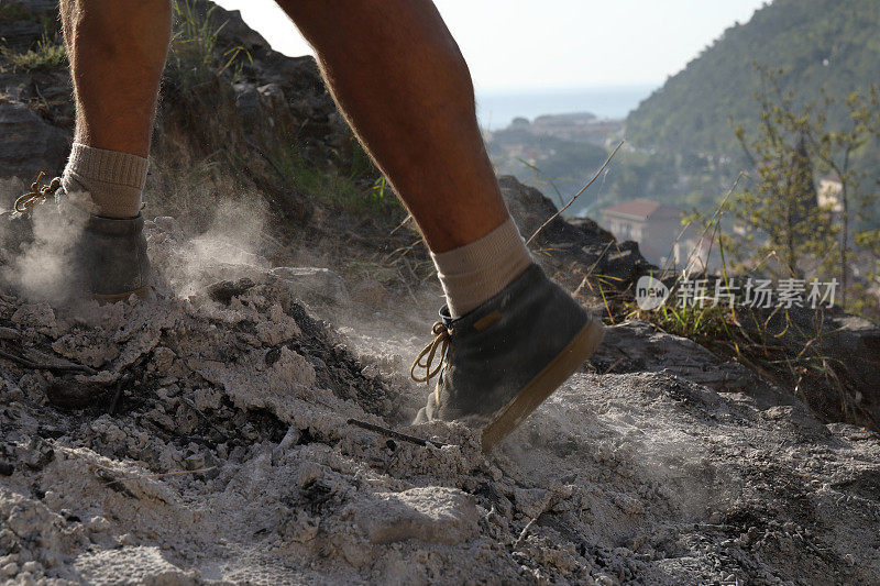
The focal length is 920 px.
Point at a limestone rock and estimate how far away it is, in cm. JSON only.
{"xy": [420, 516], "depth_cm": 79.3}
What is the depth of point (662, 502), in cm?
100.0
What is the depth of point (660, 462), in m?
1.073
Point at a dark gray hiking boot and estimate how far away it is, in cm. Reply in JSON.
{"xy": [507, 355], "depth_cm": 93.4}
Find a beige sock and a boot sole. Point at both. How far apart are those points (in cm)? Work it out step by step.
Beige sock: at (482, 267), depth ≈ 90.0 cm
Boot sole: at (543, 384), depth ≈ 92.8 cm
Offset across the image ≈ 13.3 cm
Depth offset = 92.8 − 90.0 = 2.8 cm
Total distance = √(offset across the image² + depth offset²) = √(13.3² + 2.8²) = 13.6 cm
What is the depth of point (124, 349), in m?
1.006
